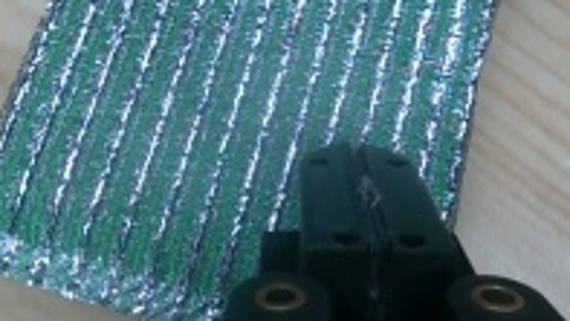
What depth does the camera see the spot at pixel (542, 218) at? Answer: 5.4 inches.
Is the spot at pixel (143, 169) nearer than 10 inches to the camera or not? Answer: Yes.
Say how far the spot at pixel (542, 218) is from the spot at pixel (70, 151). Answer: 3.9 inches.
